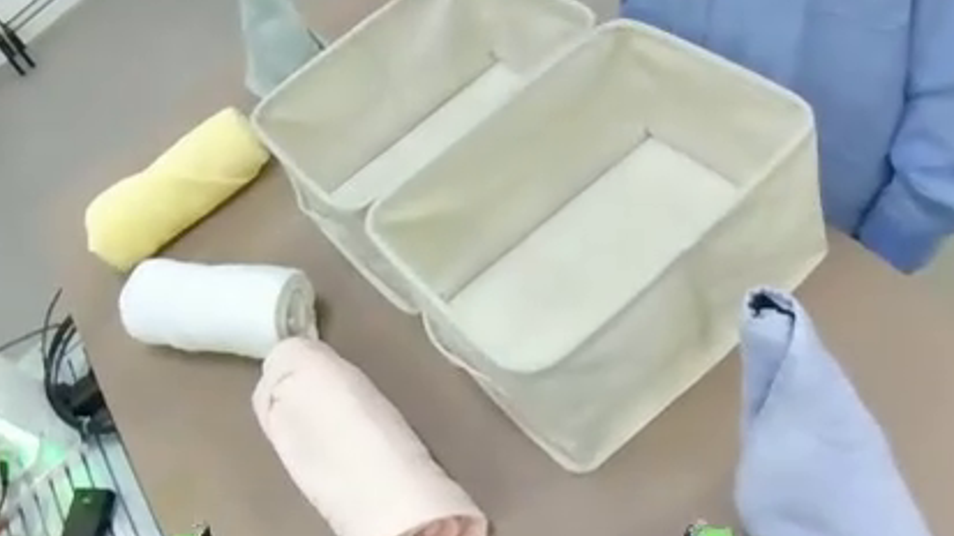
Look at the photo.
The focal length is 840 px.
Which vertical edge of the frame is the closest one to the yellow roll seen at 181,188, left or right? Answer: left
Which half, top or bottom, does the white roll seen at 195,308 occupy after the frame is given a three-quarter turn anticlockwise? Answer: top
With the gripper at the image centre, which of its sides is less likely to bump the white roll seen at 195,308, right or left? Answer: right
